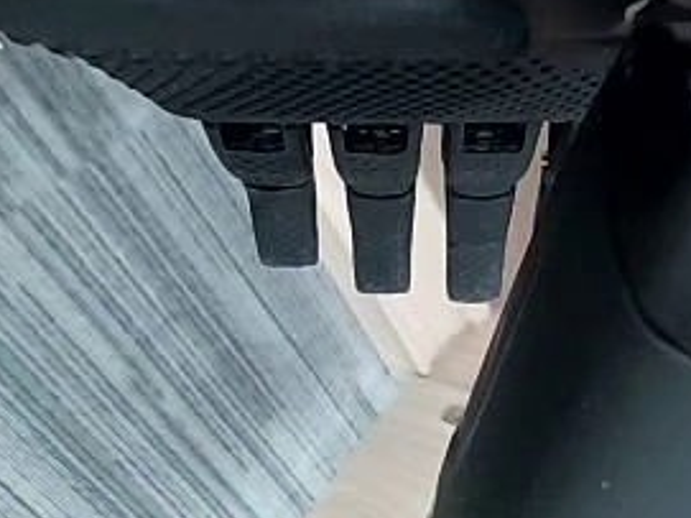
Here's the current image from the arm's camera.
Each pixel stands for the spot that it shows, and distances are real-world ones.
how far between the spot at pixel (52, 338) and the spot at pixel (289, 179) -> 548 mm
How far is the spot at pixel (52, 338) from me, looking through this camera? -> 652 mm
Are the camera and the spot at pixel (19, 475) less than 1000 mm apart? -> yep
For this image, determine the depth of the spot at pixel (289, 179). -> 158 mm
